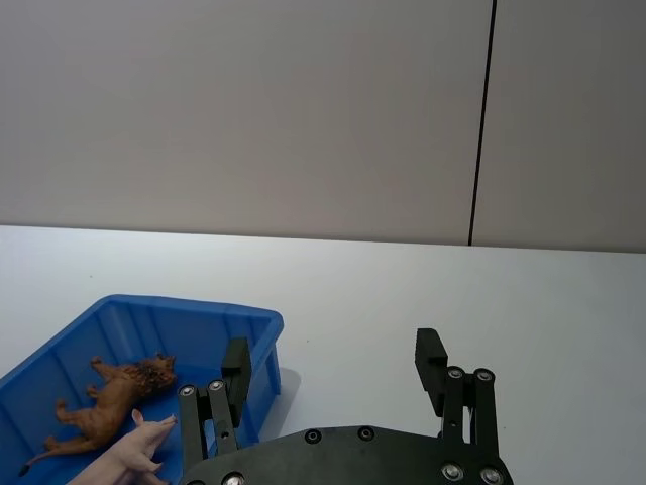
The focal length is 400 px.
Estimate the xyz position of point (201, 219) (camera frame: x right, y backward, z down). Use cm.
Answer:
(-19.1, -63.4, -3.7)

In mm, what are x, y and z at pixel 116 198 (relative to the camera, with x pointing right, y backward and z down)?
(-336, -649, -73)

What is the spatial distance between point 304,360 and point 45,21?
1.858ft

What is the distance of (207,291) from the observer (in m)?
0.490

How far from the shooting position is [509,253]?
514 millimetres

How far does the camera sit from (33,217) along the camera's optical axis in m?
0.711

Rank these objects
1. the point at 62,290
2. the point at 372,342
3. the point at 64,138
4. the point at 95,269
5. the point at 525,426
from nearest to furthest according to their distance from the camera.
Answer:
1. the point at 525,426
2. the point at 372,342
3. the point at 62,290
4. the point at 95,269
5. the point at 64,138

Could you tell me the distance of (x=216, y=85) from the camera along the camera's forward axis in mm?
525

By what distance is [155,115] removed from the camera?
56.5 cm

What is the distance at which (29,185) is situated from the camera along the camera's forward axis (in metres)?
0.676

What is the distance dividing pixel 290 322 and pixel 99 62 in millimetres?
448

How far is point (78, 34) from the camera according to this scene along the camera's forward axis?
0.533m

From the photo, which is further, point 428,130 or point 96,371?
point 428,130

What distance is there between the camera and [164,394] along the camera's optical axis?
1.128 ft

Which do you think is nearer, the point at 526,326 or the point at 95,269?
the point at 526,326

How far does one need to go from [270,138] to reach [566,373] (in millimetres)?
431

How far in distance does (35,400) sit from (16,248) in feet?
1.482

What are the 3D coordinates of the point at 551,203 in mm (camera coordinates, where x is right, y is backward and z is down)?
(290, -497, -50)

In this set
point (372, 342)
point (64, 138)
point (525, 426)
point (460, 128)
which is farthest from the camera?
point (64, 138)

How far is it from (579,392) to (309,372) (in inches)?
8.86

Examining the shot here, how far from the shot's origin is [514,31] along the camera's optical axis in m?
0.423

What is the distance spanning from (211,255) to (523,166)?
1.406ft

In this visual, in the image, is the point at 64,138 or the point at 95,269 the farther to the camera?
the point at 64,138
